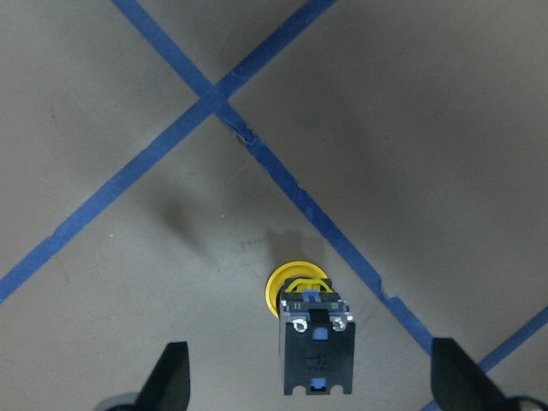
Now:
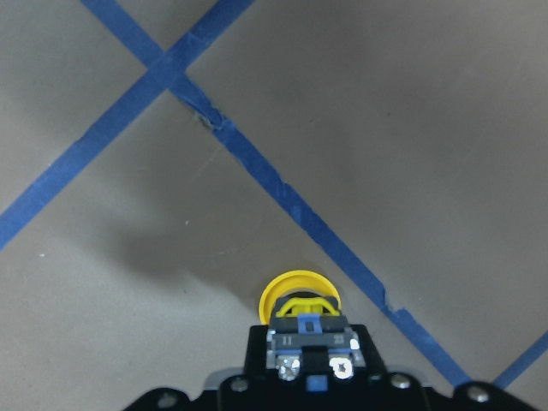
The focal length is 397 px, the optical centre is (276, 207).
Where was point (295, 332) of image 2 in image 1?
[302, 301]
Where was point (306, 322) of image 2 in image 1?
[308, 295]
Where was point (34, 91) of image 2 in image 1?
[116, 111]
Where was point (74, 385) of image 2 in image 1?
[128, 341]
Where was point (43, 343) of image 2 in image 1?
[107, 305]
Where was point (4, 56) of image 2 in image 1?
[96, 86]
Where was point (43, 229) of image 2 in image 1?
[114, 215]
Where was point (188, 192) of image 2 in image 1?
[225, 192]
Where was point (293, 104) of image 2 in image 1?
[309, 126]
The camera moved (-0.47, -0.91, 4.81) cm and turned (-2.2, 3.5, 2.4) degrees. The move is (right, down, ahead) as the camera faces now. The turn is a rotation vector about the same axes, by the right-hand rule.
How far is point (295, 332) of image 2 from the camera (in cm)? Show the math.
Match in image 1: (302, 301)
Lens distortion: small
Without the rotation = (302, 301) rotated by (2.2, -3.5, -2.4) degrees = (281, 284)
Parallax in y = 284 − 332 = -48 px
Pixels from centre = 284 − 207 = 77 px
Depth = (focal length × move down − pixels from centre × move ahead) / parallax = (397 × (-0.91) − 77 × 4.81) / (-48) = (-361.27 − 370.37) / (-48) = -731.64 / (-48) = 15.2 cm
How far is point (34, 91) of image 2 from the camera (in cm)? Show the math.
Match in image 1: (116, 111)
Lens distortion: small
Without the rotation = (116, 111) rotated by (2.2, -3.5, -2.4) degrees = (81, 99)
Parallax in x = 81 − 34 = 47 px
Pixels from centre = 81 − 276 = -195 px
Depth = (focal length × move right − pixels from centre × move ahead) / parallax = (397 × (-0.47) − (-195) × 4.81) / 47 = (-186.59 − (-937.95)) / 47 = 751.36 / 47 = 16.0 cm
